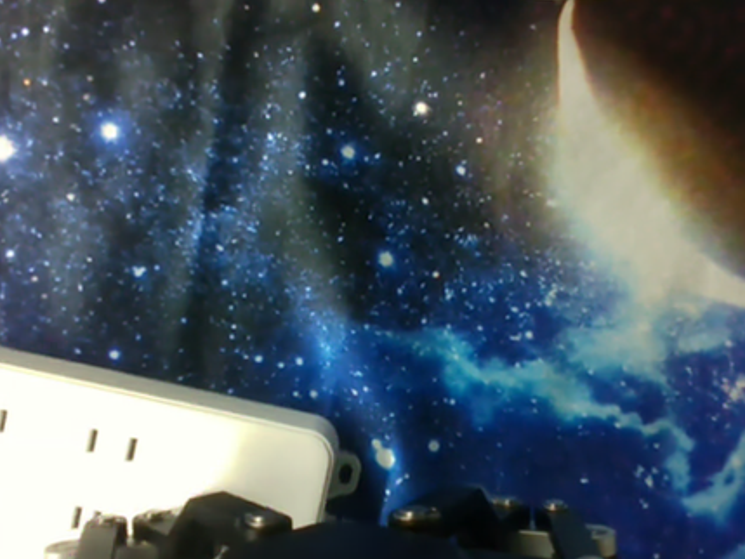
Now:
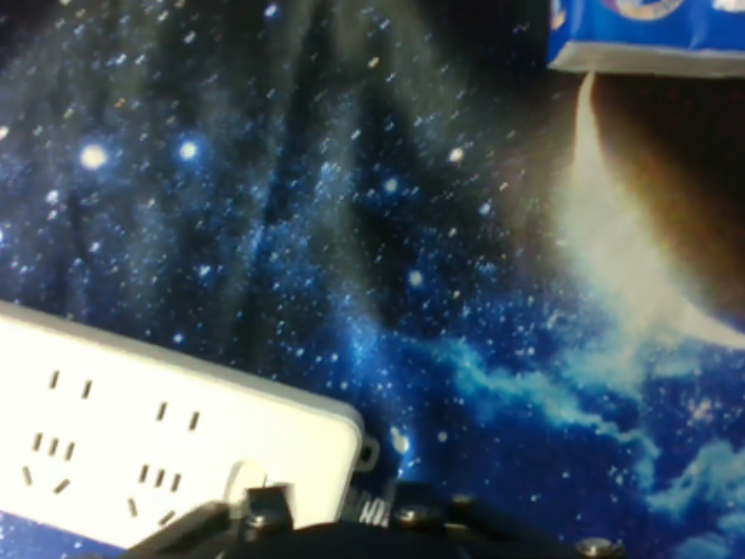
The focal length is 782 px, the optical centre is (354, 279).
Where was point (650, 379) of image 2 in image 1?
[673, 356]
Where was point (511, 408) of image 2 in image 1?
[512, 405]
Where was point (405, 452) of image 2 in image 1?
[391, 468]
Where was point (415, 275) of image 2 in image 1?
[385, 256]
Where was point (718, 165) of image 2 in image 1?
[730, 96]
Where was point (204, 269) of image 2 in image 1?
[138, 271]
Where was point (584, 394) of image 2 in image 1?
[597, 381]
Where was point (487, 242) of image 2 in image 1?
[465, 210]
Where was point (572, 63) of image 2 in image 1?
out of view
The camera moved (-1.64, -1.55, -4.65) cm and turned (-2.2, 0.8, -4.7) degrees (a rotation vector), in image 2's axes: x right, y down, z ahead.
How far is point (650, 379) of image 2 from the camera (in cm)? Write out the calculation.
Same point in image 1: (673, 356)
Lens distortion: small
Corrected for the turn = (673, 356) rotated by (2.2, -0.8, 4.7) degrees = (653, 351)
Disparity in y = 351 - 379 = -28 px
Pixels from centre = 351 - 279 = 72 px
Depth = (focal length · move down - pixels from centre · move ahead) / disparity = (782 · (-1.55) - 72 · (-4.65)) / (-28) = (-1212.1 - (-334.8)) / (-28) = -877.3 / (-28) = 31.3 cm
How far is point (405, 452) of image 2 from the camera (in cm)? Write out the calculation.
Same point in image 1: (391, 468)
Lens distortion: small
Corrected for the turn = (391, 468) rotated by (2.2, -0.8, 4.7) degrees = (366, 438)
Disparity in x = 366 - 405 = -39 px
Pixels from centre = 366 - 354 = 12 px
Depth = (focal length · move right - pixels from centre · move ahead) / disparity = (782 · (-1.64) - 12 · (-4.65)) / (-39) = (-1282.48 - (-55.8)) / (-39) = -1226.68 / (-39) = 31.5 cm
